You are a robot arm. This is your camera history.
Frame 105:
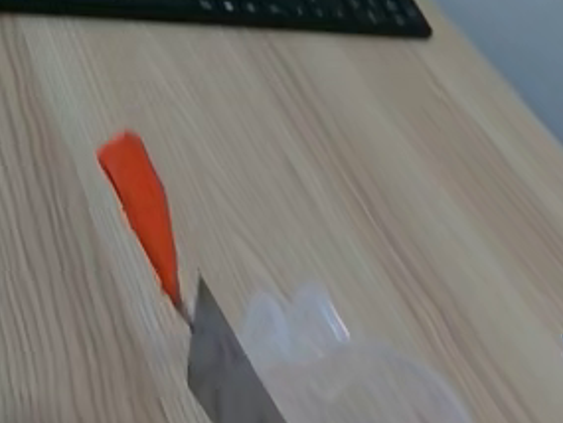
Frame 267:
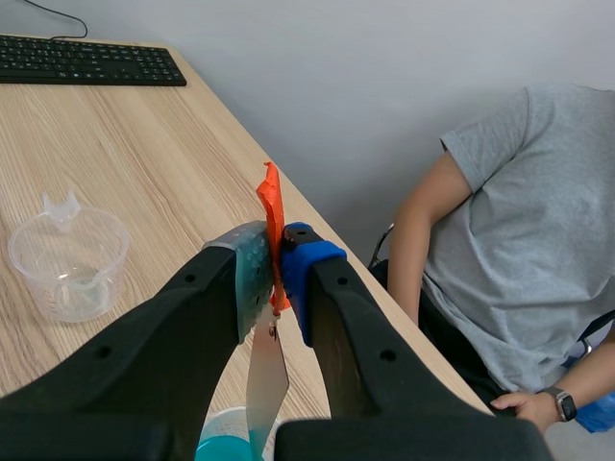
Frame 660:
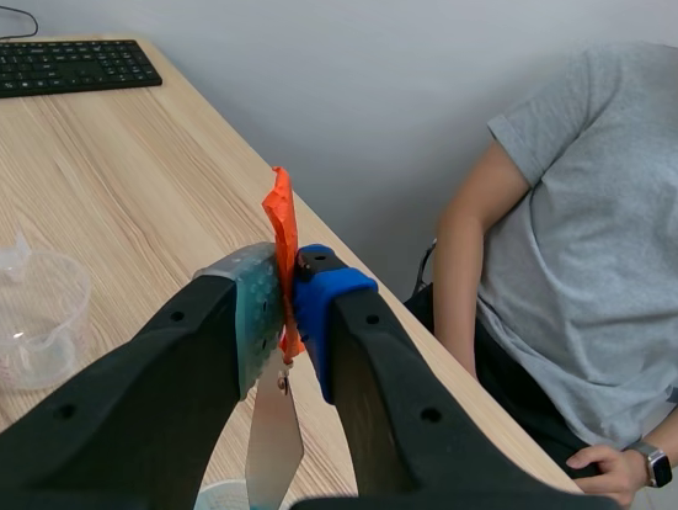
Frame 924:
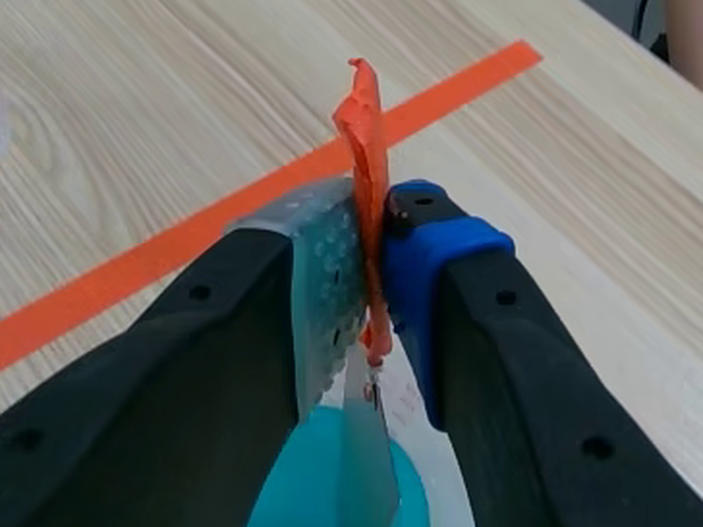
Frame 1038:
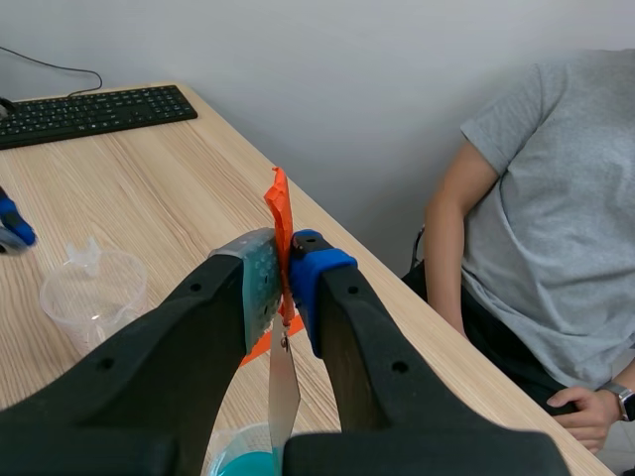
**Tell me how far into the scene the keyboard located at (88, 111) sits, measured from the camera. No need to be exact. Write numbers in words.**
seventy centimetres

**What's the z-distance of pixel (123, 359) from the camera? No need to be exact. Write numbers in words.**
six centimetres

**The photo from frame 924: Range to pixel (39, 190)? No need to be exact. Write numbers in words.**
thirty-five centimetres

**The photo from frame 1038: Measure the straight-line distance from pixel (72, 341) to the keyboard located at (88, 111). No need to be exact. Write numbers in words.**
forty-seven centimetres

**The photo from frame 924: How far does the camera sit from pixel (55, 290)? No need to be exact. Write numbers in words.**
thirty-two centimetres

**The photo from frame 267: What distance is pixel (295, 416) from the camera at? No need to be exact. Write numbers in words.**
thirty-nine centimetres

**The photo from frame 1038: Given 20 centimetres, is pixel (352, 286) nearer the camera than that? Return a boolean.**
true

